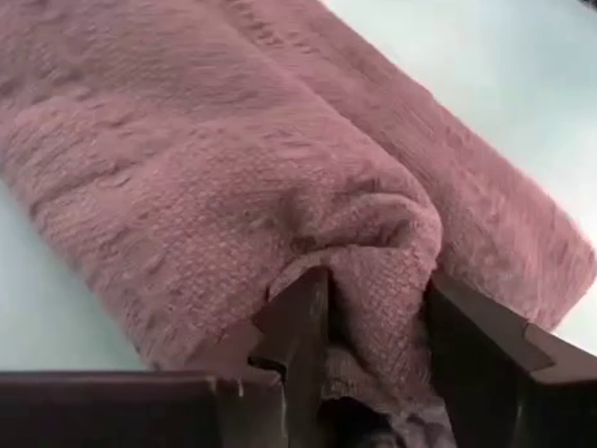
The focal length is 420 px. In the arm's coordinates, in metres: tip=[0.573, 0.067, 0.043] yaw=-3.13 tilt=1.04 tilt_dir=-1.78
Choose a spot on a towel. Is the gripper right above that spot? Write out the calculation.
Towel: at (367, 261)
Where the gripper would land: (371, 286)
Error right in the image ≈ -0.006 m
Error up in the image ≈ 0.000 m
Image right, in the arm's axes = (cos(yaw), sin(yaw)) = (cos(-3.13), sin(-3.13)) = (-1.000, -0.012)
Image up, in the arm's axes = (-sin(yaw), cos(yaw)) = (0.012, -1.000)
Move = error right × image right + error up × image up = -0.006 × (-1.000, -0.012) + 0.000 × (0.012, -1.000) = (0.006, 0.000) m
Goal = tip + move = (0.573, 0.067) + (0.006, 0.000) = (0.579, 0.067) m
Distance to move = √(0.006² + 0.000²) = 0.006 m
Lined up (within 0.02 m)? 0.006 < 0.02, so yes
